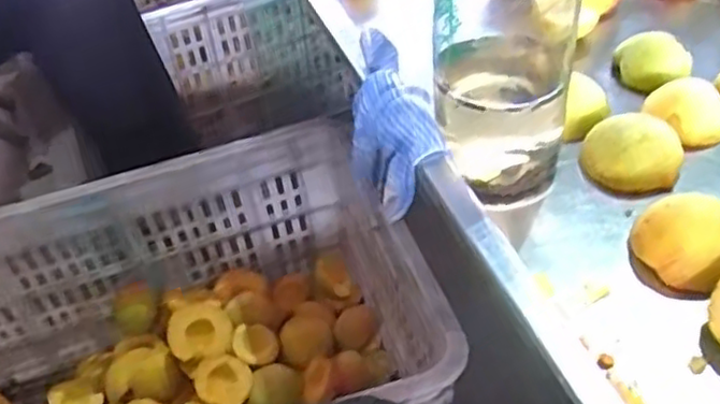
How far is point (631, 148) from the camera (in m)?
0.499
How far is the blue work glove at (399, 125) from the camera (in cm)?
55.1
